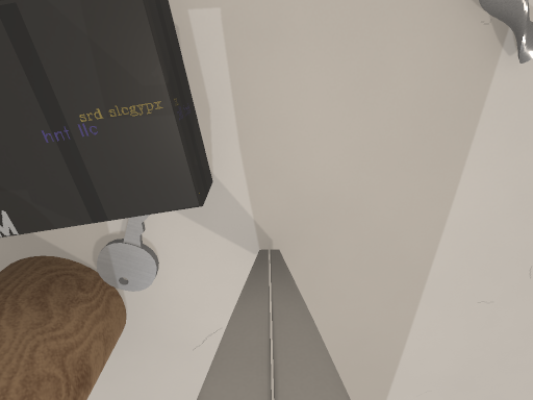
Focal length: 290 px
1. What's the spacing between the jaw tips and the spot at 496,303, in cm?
Around 11.2cm to the spot at 496,303.
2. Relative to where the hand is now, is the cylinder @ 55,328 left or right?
Going by the photo, left.
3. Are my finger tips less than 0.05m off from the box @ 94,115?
No.
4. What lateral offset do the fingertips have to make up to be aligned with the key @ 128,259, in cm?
I'd say 5.7cm left.
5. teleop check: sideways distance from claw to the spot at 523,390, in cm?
14.4cm right, roughly.
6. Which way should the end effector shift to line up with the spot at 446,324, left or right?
Right, that's it.
